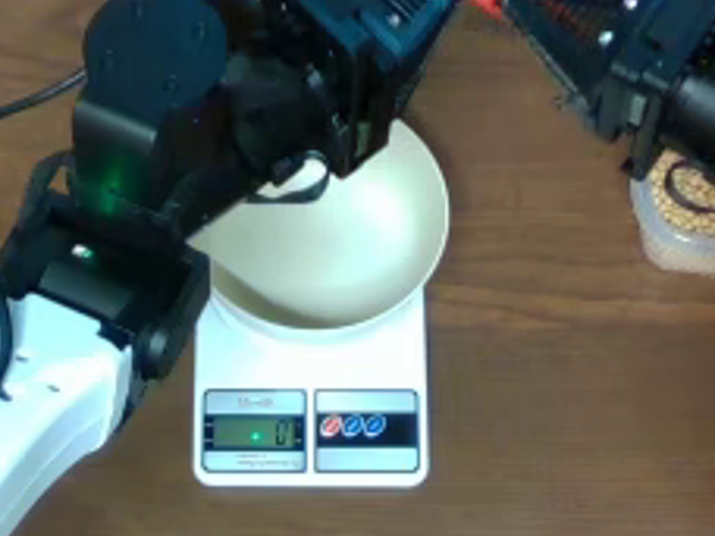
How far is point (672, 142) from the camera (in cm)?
65.6
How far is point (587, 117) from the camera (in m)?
0.68
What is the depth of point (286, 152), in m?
0.64
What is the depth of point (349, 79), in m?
0.62
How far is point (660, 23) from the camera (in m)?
0.65
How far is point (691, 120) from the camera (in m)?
0.64
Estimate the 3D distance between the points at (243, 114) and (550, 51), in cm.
15.8
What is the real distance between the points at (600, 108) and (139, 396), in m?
0.25
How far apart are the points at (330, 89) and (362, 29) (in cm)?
3.5
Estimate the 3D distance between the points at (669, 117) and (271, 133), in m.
0.18
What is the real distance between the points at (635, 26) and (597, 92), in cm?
4.0
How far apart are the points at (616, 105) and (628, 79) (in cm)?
2.6
